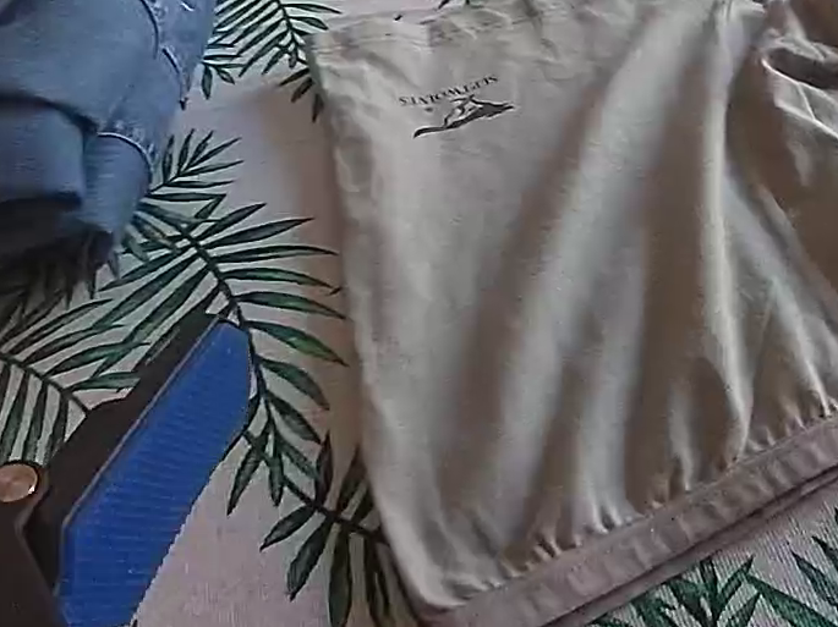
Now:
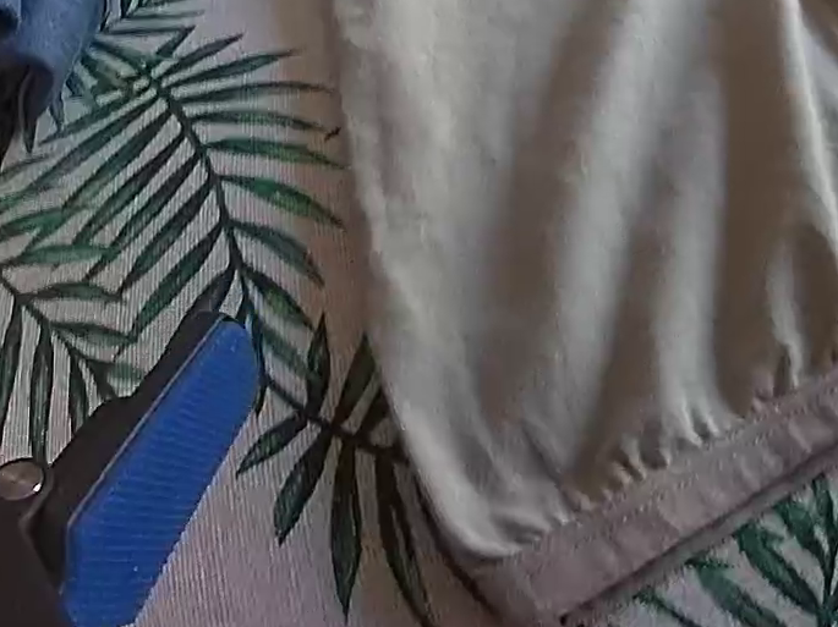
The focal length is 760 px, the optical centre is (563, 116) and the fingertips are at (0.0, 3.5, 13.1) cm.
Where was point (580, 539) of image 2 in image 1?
[507, 598]
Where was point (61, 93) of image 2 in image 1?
[117, 250]
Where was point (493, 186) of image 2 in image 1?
[460, 331]
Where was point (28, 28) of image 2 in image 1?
[90, 203]
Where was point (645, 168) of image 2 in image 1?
[580, 314]
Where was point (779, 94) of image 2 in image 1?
[695, 249]
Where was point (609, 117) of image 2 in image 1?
[554, 273]
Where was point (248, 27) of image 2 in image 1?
[270, 196]
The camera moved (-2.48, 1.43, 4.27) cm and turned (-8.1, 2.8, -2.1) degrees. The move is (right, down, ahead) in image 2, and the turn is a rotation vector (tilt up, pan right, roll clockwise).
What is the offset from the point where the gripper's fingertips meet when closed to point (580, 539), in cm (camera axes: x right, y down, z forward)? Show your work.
Match in image 1: (507, 598)
Lens distortion: too large to triangulate
Estimated depth ≈ 10.8 cm
Right of the camera ≈ 0.3 cm
Down from the camera ≈ 6.8 cm
Offset = (right, down, depth) − fingertips = (0.3, 6.8, 10.8) − (0.0, 3.5, 13.1) = (0.3, 3.3, -2.3) cm
If I closed now, would that point be between the fingertips? no
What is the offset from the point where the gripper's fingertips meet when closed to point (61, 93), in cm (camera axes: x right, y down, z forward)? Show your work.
Match in image 1: (117, 250)
Lens distortion: too large to triangulate
Estimated depth ≈ 18.4 cm
Right of the camera ≈ -14.4 cm
Down from the camera ≈ -0.7 cm
Offset = (right, down, depth) − fingertips = (-14.4, -0.7, 18.4) − (0.0, 3.5, 13.1) = (-14.4, -4.2, 5.3) cm
If I closed now, would that point be between the fingertips? no
